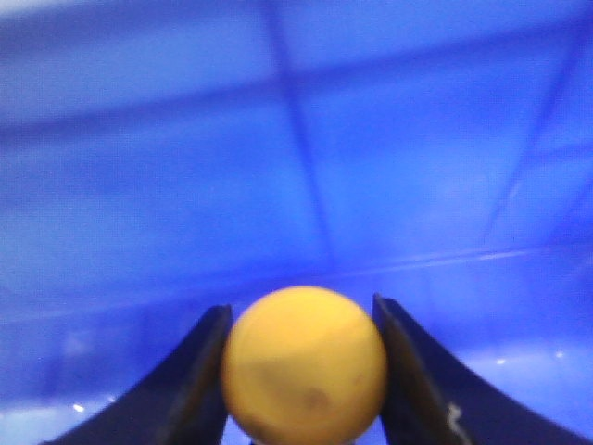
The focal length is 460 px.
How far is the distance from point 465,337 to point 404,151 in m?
0.100

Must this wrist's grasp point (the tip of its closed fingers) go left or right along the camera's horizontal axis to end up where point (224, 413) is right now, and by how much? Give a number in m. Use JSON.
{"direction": "left", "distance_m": 0.018}

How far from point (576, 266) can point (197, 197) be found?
167 mm

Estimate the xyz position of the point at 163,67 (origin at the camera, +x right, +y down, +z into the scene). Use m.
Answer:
(-0.030, -0.033, 0.105)

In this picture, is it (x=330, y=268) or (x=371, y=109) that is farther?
(x=330, y=268)

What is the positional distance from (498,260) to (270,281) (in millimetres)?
105

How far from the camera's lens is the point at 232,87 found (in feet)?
0.365

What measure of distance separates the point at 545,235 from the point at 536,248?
0.011 meters

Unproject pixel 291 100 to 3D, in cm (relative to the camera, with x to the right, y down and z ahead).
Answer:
(-0.1, -2.8, 11.7)

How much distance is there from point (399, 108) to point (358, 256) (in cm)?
9.3

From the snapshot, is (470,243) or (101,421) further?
(470,243)

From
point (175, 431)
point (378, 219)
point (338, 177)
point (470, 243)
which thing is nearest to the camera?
point (175, 431)

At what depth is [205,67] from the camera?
10.5 centimetres

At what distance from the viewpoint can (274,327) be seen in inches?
4.02

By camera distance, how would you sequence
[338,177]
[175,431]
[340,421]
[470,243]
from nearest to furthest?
1. [175,431]
2. [340,421]
3. [338,177]
4. [470,243]

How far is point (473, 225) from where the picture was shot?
0.187 m

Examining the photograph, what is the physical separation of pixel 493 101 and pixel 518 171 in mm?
42

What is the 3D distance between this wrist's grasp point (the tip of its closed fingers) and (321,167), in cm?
5.3

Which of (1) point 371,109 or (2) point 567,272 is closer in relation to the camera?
(1) point 371,109

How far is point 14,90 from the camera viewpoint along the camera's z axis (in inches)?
4.20

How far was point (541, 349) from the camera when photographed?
0.190 m

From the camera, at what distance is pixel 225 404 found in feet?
0.315

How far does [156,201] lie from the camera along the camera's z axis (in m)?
0.152

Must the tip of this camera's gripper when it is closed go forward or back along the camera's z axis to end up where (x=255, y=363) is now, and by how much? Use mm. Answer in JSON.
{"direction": "back", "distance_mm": 19}

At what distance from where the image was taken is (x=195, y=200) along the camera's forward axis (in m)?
0.154

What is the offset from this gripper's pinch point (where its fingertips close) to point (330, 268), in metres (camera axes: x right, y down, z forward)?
(0.014, -0.006, 0.095)

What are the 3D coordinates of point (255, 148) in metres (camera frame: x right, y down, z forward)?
(-0.011, -0.018, 0.132)
